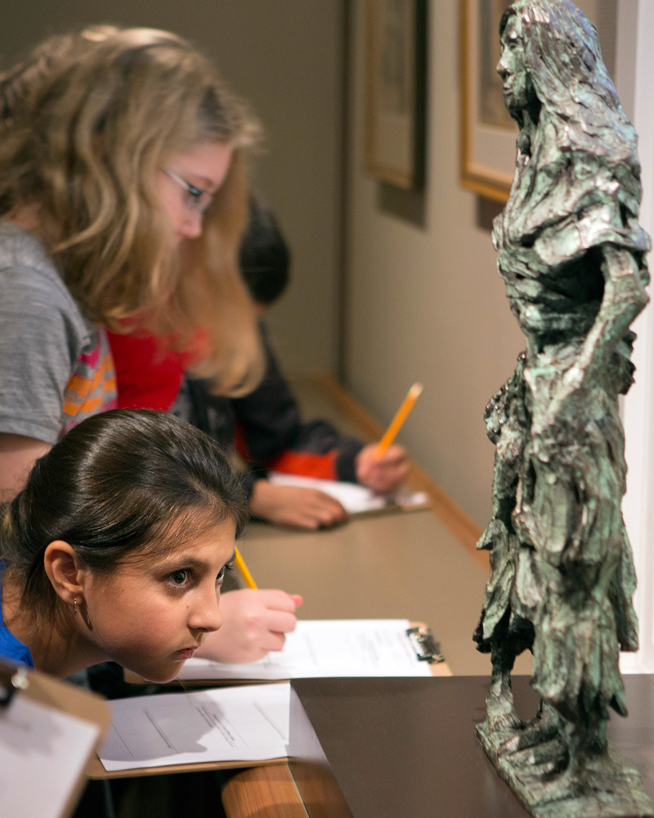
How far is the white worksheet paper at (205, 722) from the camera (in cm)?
228.2
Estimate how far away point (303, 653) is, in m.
2.446
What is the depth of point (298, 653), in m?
2.422
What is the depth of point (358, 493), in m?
3.178
